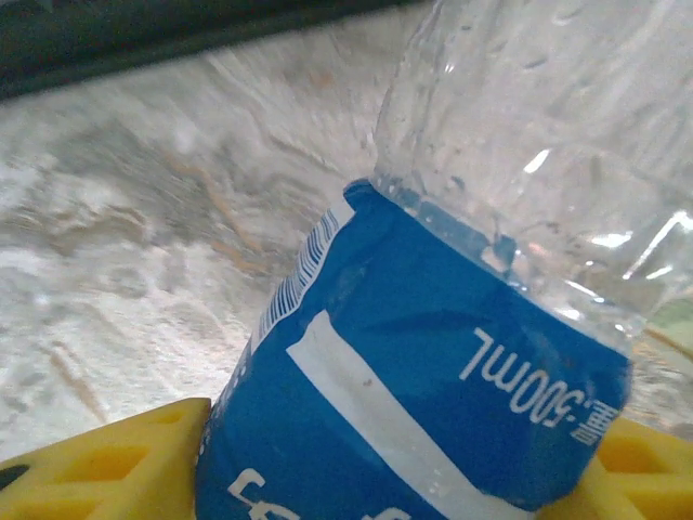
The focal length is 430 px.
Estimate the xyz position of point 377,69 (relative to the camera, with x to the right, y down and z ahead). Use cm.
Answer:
(1.0, -7.6, 17.0)

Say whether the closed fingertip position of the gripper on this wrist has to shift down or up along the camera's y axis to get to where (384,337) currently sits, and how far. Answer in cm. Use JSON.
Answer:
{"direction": "up", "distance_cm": 2.4}

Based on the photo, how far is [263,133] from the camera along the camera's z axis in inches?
7.14

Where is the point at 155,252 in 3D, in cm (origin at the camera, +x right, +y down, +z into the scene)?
(-9.2, -0.4, 19.8)

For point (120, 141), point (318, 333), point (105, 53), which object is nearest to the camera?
point (318, 333)

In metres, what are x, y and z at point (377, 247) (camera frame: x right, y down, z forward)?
(0.004, -0.002, 0.064)

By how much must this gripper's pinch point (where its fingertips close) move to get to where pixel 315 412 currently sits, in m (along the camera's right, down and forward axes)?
(-0.007, -0.013, -0.031)

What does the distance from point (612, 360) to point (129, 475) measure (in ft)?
0.231

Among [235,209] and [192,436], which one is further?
[235,209]

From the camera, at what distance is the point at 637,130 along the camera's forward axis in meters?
0.155

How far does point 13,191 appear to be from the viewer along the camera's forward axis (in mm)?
207

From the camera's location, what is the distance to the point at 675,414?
0.548ft

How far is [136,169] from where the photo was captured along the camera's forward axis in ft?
0.636

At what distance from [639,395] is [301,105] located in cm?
18.1

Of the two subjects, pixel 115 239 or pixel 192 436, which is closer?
pixel 192 436

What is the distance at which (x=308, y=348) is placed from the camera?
6.4cm

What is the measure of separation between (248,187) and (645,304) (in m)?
0.168

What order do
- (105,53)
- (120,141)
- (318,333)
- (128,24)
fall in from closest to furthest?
(318,333)
(128,24)
(105,53)
(120,141)

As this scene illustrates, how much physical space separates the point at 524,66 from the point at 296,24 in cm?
9.1

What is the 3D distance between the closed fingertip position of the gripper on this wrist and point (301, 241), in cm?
10.4

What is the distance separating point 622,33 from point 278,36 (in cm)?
13.1

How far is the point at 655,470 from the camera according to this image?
0.066 metres

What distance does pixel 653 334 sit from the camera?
16.5 centimetres

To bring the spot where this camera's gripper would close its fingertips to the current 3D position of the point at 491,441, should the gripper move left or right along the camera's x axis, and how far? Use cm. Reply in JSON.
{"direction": "right", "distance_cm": 1.7}

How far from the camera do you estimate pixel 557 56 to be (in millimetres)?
158

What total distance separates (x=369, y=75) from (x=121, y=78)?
112 millimetres

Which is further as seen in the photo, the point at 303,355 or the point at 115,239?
the point at 115,239
